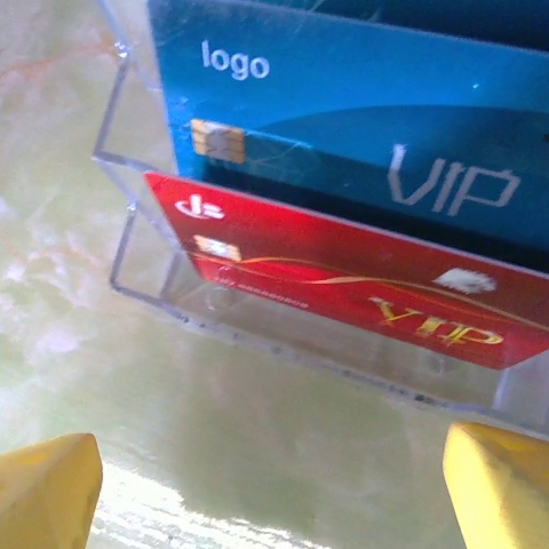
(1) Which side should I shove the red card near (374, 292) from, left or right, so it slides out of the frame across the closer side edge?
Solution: Left.
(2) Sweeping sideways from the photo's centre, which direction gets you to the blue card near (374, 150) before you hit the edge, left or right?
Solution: Right.
